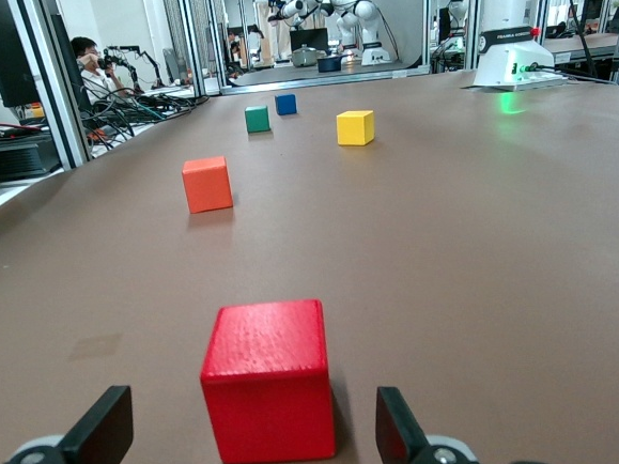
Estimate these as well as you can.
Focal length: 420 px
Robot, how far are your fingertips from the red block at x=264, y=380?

approximately 1.5 centimetres

